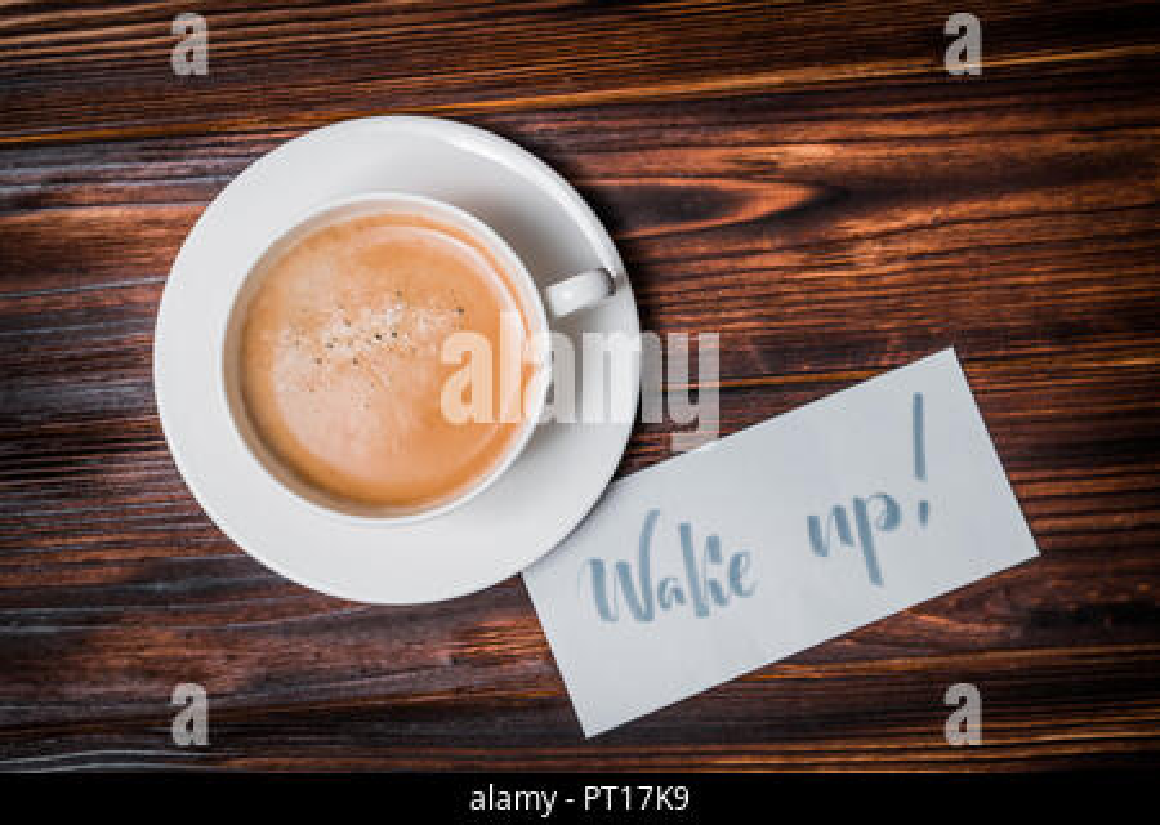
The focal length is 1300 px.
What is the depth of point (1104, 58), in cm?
43.4
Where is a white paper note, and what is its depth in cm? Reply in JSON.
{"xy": [777, 542], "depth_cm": 43.1}
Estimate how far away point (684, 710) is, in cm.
43.2
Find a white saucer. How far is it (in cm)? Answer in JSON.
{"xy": [473, 524], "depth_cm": 40.9}
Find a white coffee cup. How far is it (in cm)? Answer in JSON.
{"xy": [527, 300], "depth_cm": 38.0}
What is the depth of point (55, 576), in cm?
43.8
